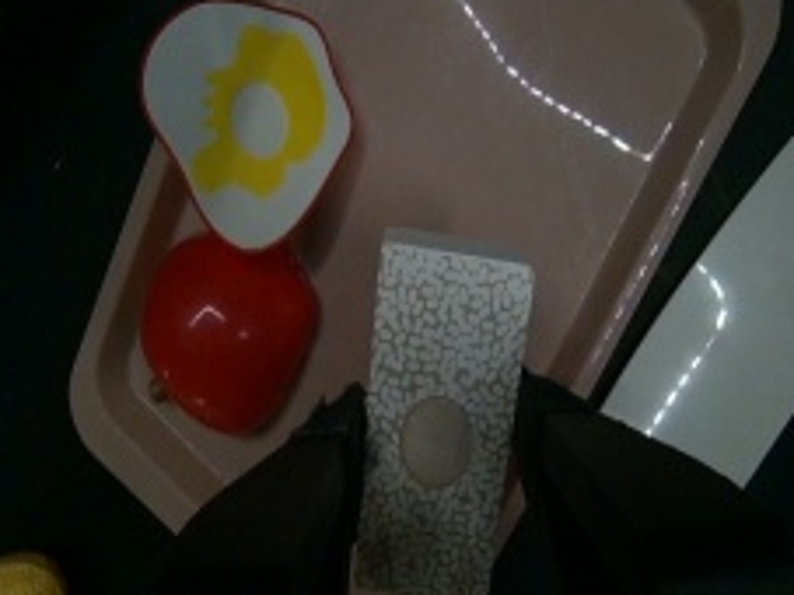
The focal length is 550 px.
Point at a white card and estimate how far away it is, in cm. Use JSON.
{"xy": [739, 299], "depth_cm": 20.2}
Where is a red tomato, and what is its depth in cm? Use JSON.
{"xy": [225, 320], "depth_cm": 17.9}
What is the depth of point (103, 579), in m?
0.232
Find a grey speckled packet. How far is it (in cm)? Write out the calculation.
Position in the image: (438, 411)
Endpoints: (369, 410), (508, 424)
Size in the image = √((508 - 369)² + (424 - 410)²) = 140 px
Physical size ≈ 3.3 cm
Depth = focal length × physical size / size in the image = 550 × 3.3 / 140 = 13.0 cm
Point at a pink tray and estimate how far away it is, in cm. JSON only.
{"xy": [557, 103], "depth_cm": 19.8}
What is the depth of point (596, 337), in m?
0.196
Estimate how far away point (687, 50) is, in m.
0.194
